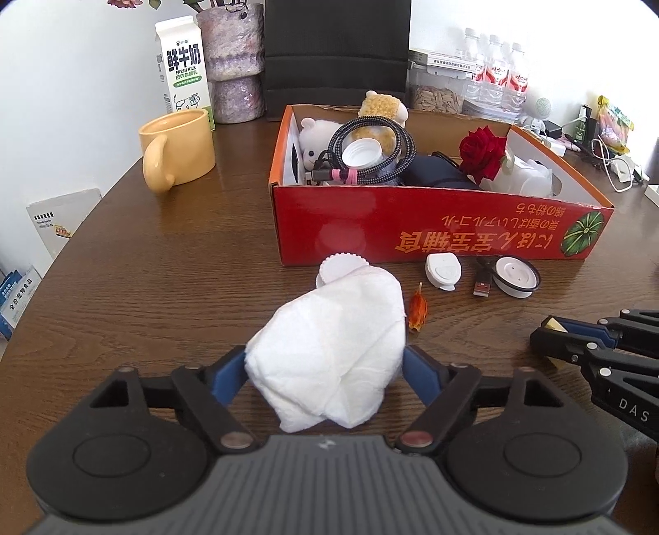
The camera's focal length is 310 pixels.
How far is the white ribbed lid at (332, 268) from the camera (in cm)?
22.9
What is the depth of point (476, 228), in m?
0.215
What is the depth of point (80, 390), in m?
0.151
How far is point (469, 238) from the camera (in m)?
0.222
